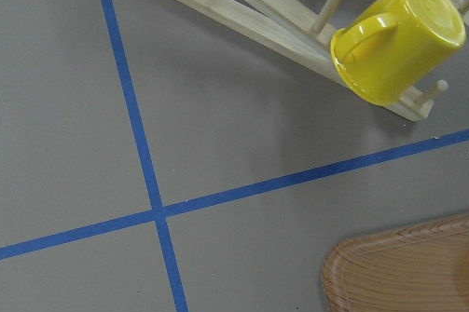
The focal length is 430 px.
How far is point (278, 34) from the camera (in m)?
0.392
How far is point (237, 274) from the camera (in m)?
0.378
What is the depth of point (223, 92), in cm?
40.0
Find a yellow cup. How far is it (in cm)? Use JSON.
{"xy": [412, 28], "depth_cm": 29.2}
